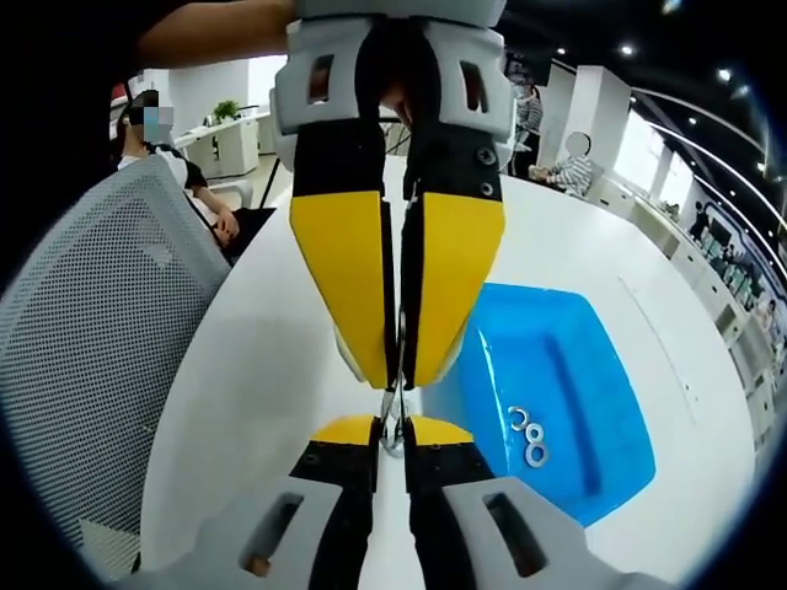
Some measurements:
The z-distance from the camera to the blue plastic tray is 20.1 centimeters.
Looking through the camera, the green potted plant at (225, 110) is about 211.4 centimeters away.
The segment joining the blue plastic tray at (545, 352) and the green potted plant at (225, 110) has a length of 391.4 centimeters.
